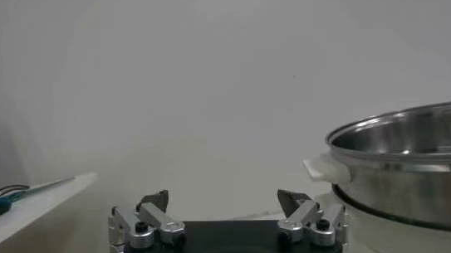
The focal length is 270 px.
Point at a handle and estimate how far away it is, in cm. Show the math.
Pixel: (325, 169)
Opposite edges: (306, 168), (348, 168)
Span in the image = 348 - 306 = 42 px
Physical span ~ 5.4 cm
Distance from the camera = focal length * physical span / span in the image = 270 * 5.4 / 42 = 34.7 cm
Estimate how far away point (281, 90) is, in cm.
66.6
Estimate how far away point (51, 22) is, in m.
0.708
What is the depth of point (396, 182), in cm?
27.1
